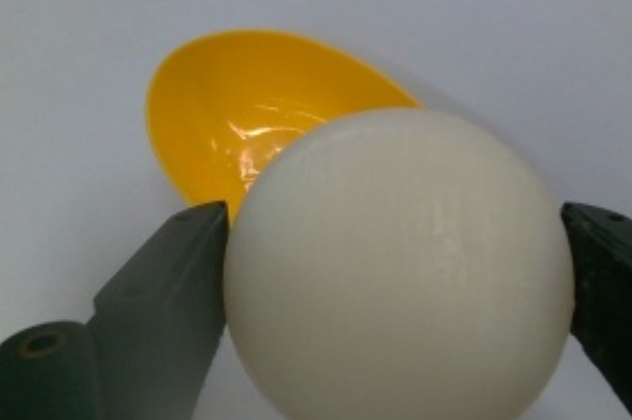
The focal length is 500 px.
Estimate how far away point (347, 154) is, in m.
0.08
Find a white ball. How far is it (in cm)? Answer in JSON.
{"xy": [400, 265], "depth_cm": 7.5}
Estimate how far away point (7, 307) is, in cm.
21.1
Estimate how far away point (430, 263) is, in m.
0.07
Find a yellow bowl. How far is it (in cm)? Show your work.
Location: (249, 85)
Edge pixels: (160, 159), (339, 53)
Size in the image = √((339 - 160)² + (159 - 53)²) = 208 px
Real size ≈ 7.2 cm
Depth = focal length × real size / size in the image = 500 × 7.2 / 208 = 17.3 cm
